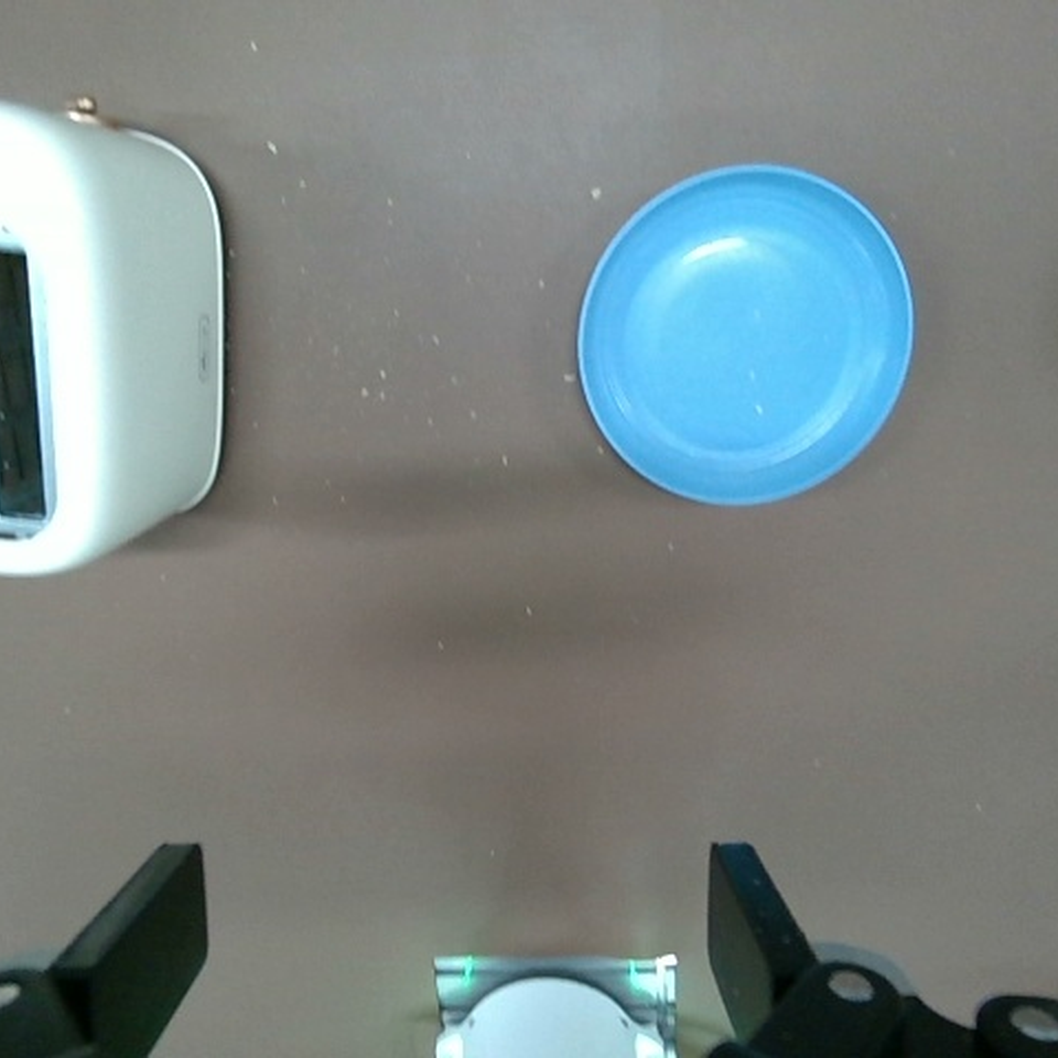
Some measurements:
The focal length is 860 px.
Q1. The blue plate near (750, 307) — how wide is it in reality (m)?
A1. Maybe 0.197 meters.

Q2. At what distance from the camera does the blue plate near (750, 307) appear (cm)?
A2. Somewhere near 52.1 centimeters.

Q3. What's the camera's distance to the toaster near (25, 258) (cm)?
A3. Depth: 41.6 centimeters.

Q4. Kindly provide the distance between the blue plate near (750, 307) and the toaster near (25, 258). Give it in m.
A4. Roughly 0.398 meters in a straight line.

